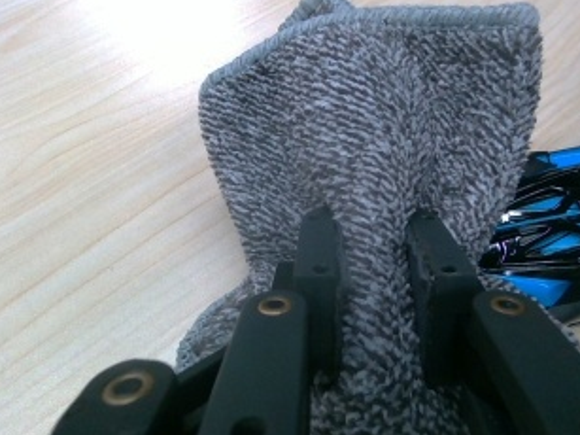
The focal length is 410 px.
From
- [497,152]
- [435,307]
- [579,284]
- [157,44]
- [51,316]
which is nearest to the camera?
[435,307]

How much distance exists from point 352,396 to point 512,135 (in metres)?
0.065

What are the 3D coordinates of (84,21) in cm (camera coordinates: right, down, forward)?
(-10.4, -9.9, 21.7)

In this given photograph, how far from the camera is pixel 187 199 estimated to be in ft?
0.565

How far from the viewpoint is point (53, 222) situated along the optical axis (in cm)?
17.0

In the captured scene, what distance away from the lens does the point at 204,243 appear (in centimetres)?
16.4

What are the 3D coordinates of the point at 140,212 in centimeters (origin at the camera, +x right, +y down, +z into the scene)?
(-5.9, -0.2, 17.0)

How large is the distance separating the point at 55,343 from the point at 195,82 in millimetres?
124

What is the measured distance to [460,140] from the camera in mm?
89

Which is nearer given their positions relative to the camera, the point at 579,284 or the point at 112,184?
the point at 579,284

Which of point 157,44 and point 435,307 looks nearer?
point 435,307

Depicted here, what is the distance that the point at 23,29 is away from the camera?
0.705 feet

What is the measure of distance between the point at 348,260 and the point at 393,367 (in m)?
0.020

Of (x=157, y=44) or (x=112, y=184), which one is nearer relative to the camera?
(x=112, y=184)

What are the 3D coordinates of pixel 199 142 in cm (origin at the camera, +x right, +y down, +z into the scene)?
(-3.9, -3.3, 18.4)

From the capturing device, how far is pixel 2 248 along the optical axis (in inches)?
6.51

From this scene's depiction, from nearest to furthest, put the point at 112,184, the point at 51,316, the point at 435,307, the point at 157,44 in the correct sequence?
the point at 435,307 < the point at 51,316 < the point at 112,184 < the point at 157,44

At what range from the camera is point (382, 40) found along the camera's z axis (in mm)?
85

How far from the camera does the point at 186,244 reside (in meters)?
0.164

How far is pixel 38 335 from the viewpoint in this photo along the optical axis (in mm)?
151

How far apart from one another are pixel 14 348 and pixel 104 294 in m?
0.033

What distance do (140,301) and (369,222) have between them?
0.356 ft
